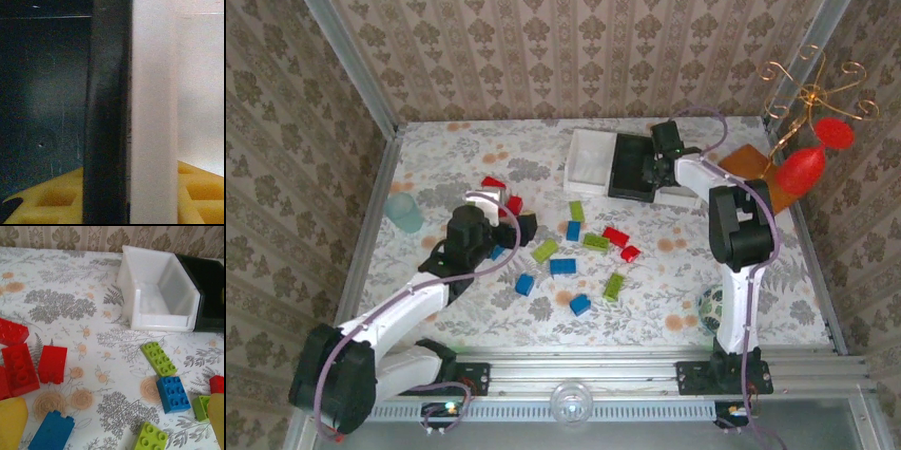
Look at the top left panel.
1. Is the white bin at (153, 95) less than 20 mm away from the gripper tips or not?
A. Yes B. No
B.
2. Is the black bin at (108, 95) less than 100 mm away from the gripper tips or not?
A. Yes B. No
A.
